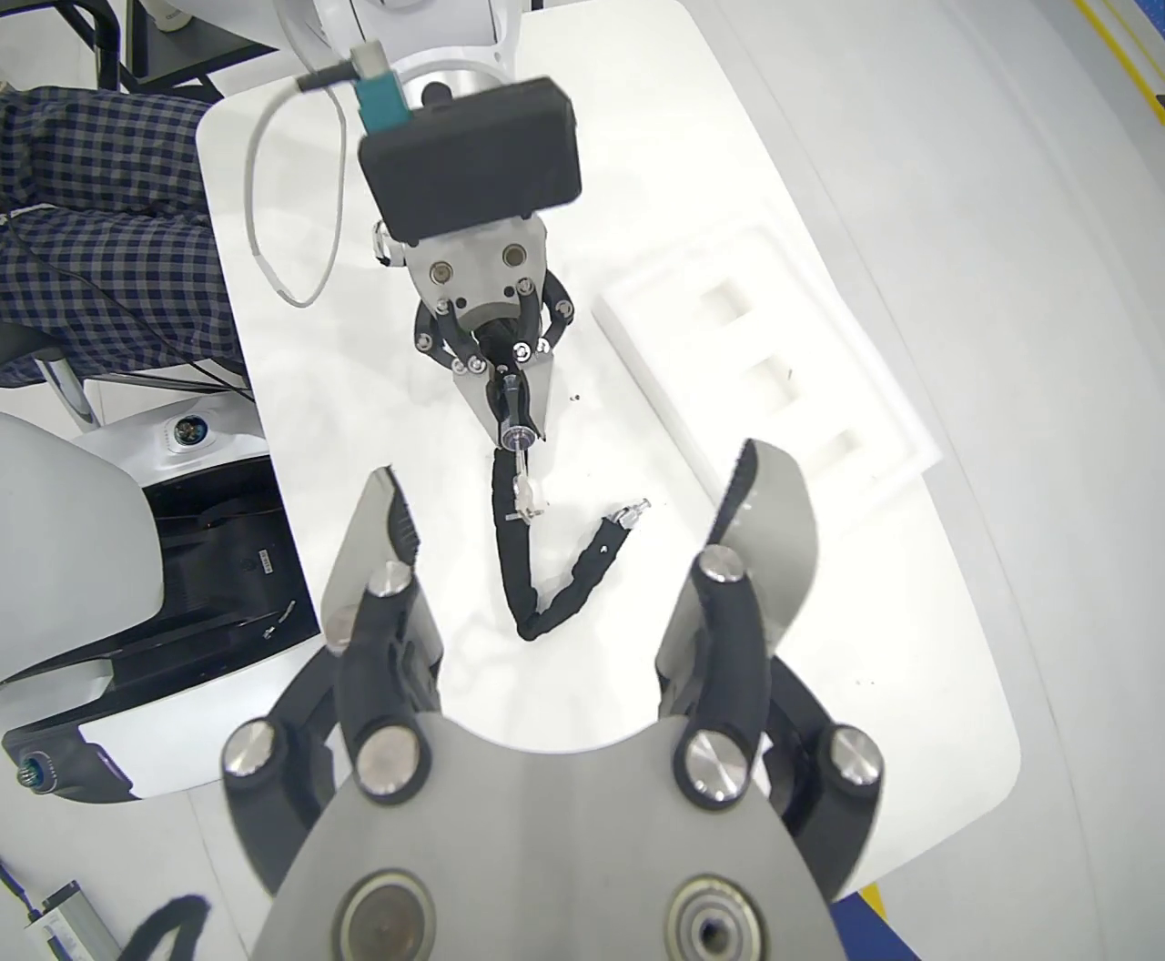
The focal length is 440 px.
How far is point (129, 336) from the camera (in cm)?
50.5
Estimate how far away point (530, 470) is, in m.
0.416
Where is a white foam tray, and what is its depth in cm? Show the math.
Position in the image: (738, 338)
Endpoints: (677, 243), (857, 522)
Span in pixels = √((857 - 677)² + (522 - 243)²) = 332 px
Real span ≈ 32.4 cm
Distance from the camera = focal length × real span / span in pixels = 440 × 32.4 / 332 = 42.9 cm
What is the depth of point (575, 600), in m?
0.388
